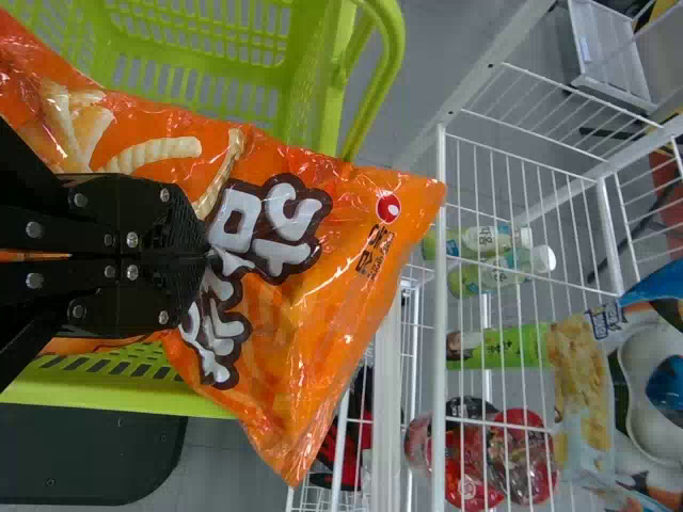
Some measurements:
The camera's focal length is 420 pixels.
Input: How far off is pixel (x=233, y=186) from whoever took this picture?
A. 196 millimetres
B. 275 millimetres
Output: A
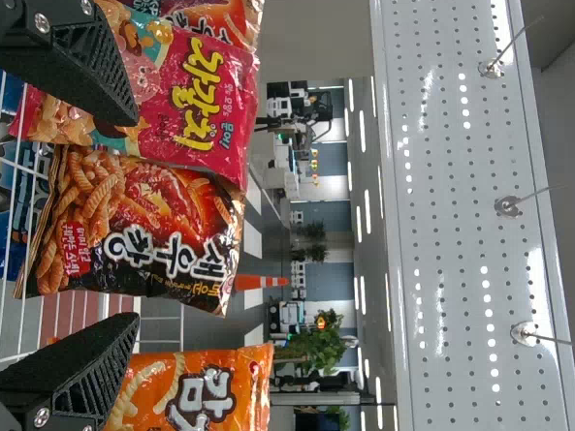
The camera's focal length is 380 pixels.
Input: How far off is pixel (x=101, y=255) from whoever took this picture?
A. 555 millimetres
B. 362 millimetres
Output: B
